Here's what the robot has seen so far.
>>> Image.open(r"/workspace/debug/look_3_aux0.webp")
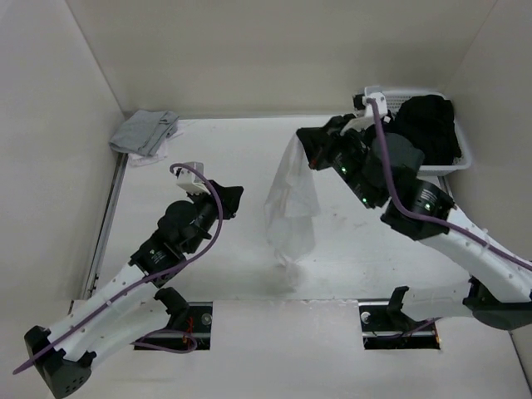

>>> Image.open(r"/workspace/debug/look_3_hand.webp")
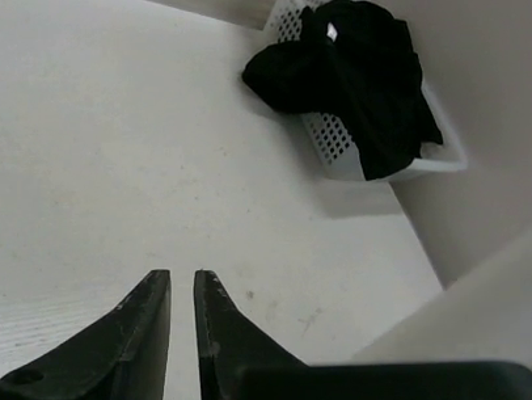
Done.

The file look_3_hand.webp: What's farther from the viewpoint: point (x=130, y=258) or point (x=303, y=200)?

Point (x=303, y=200).

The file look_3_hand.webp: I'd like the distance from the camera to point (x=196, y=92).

648 millimetres.

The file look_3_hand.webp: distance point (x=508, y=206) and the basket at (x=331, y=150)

282 millimetres.

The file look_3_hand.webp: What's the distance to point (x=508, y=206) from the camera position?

788 millimetres.

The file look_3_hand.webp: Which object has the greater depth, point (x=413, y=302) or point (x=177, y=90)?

Point (x=413, y=302).

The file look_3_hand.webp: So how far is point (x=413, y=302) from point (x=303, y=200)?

211 millimetres.

